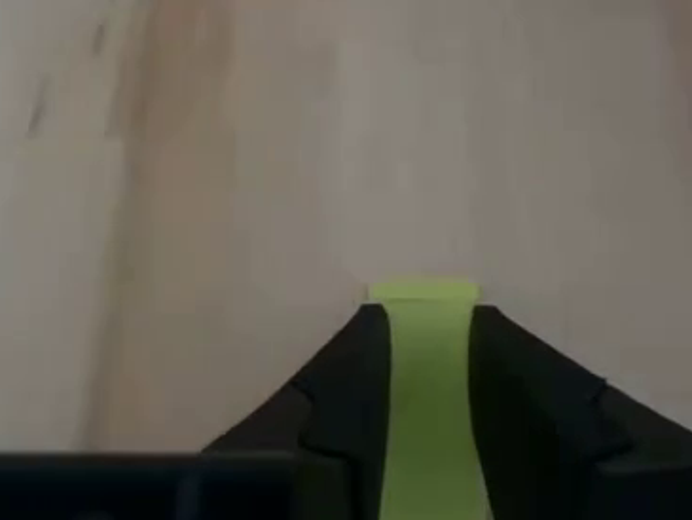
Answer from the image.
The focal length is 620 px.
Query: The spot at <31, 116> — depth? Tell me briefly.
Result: The depth is 134 millimetres.
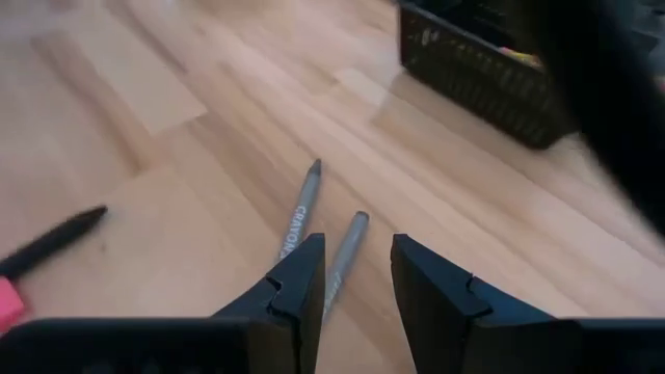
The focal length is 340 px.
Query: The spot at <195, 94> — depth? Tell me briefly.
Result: The depth is 245 millimetres.
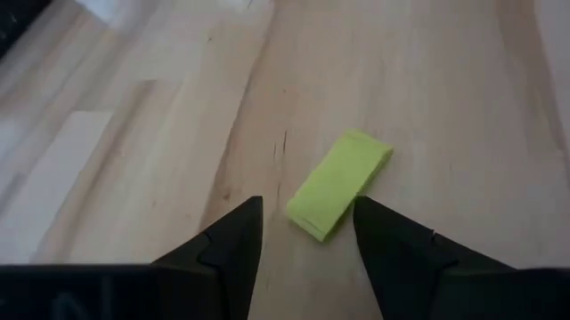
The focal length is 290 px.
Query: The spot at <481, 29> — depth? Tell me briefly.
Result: The depth is 142 millimetres.
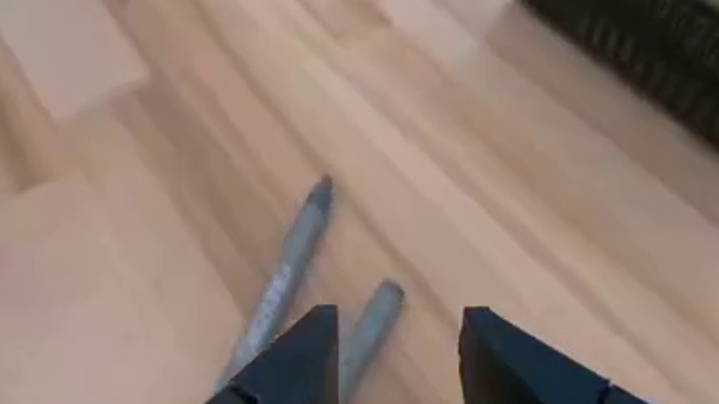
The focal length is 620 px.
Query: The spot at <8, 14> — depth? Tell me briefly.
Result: The depth is 269 millimetres.
